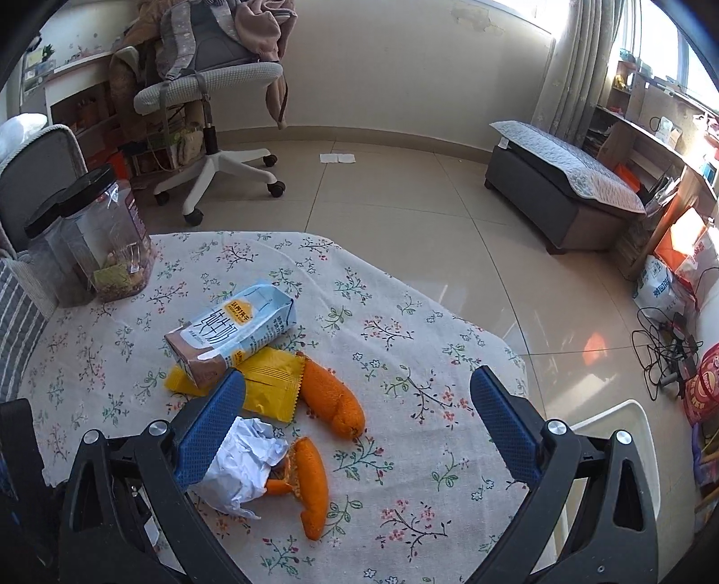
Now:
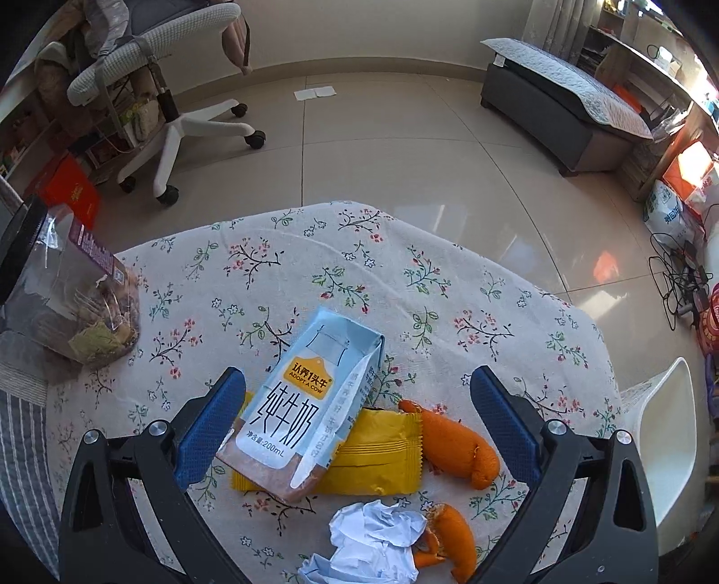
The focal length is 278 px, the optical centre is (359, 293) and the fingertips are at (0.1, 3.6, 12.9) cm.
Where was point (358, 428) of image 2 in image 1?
[259, 356]
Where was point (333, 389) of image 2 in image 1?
[251, 322]
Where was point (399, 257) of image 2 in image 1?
[335, 272]
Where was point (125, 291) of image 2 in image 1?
[146, 256]
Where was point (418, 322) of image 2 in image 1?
[333, 313]
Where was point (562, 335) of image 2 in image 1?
[463, 347]
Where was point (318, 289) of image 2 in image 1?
[271, 279]
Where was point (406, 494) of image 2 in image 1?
[281, 423]
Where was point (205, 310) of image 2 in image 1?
[195, 278]
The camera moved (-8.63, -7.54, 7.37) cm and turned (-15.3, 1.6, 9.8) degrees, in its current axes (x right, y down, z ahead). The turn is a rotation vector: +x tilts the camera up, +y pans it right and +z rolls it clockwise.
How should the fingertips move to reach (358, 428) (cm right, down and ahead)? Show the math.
Same point in image 1: (259, 356)
Lens distortion: small
Corrected for the turn = (259, 356) rotated by (15.3, -1.6, -9.8) degrees = (259, 298)
Shift in y = 298 - 428 = -130 px
Pixels from centre = 298 - 293 = 5 px
Depth = (focal length × move down - pixels from centre × move ahead) / shift = (278 × (-7.54) - 5 × 7.37) / (-130) = (-2096.12 - 36.85) / (-130) = -2132.97 / (-130) = 16.4 cm
Right of the camera ≈ -0.1 cm
Down from the camera ≈ 8.6 cm
Offset = (right, down, depth) - fingertips = (-0.1, 8.6, 16.4) - (0.1, 3.6, 12.9) = (-0.2, 5.0, 3.5) cm
Would closing now pinch that exact spot? no
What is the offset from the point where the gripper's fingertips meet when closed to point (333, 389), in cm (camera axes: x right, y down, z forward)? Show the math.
Same point in image 1: (251, 322)
Lens distortion: small
Corrected for the turn = (251, 322) rotated by (15.3, -1.6, -9.8) degrees = (242, 267)
Shift in y = 267 - 389 = -122 px
Pixels from centre = 267 - 293 = -26 px
Depth = (focal length × move down - pixels from centre × move ahead) / shift = (278 × (-7.54) - (-26) × 7.37) / (-122) = (-2096.12 - (-191.62)) / (-122) = -1904.5 / (-122) = 15.6 cm
Right of the camera ≈ -1.6 cm
Down from the camera ≈ 5.7 cm
Offset = (right, down, depth) - fingertips = (-1.6, 5.7, 15.6) - (0.1, 3.6, 12.9) = (-1.7, 2.1, 2.7) cm
Would closing now pinch that exact spot? no
